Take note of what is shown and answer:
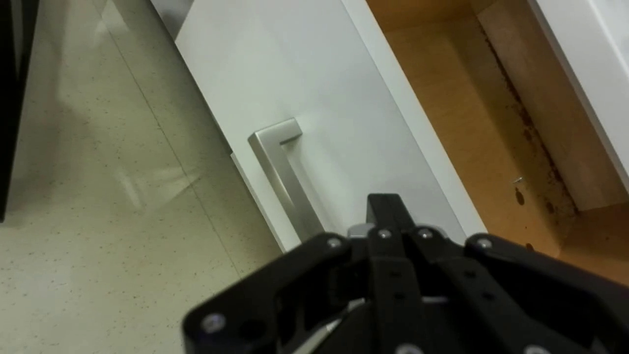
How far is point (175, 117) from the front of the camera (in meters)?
1.035

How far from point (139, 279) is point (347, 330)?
93.5 centimetres

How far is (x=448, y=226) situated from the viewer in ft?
0.594

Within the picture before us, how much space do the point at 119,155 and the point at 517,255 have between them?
100.0 cm

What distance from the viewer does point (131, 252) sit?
2.921 feet

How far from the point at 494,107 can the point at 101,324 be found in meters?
0.919

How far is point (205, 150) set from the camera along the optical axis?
1.057m

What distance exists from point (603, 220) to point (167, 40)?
3.716 ft

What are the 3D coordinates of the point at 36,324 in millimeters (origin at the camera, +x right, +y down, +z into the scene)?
(-589, 306, 758)

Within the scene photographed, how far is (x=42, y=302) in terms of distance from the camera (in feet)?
2.534

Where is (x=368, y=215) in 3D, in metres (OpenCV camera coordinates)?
(0.022, 0.016, 0.155)

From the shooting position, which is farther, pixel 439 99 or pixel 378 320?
pixel 439 99

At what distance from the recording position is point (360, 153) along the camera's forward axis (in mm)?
203

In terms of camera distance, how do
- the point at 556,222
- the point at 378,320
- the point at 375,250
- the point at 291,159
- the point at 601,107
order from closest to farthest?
the point at 378,320 → the point at 375,250 → the point at 291,159 → the point at 601,107 → the point at 556,222

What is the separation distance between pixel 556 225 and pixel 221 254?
787 mm

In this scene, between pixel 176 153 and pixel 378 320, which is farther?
pixel 176 153

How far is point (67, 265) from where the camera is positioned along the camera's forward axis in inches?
31.99

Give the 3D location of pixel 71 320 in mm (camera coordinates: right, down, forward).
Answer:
(-539, 312, 792)

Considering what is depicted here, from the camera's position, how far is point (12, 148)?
2.531ft

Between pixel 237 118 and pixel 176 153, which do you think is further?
pixel 176 153

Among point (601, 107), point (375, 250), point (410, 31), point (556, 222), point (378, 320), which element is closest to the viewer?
point (378, 320)

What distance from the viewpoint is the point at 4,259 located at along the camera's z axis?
75.3cm

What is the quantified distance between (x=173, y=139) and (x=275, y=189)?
89.0 centimetres
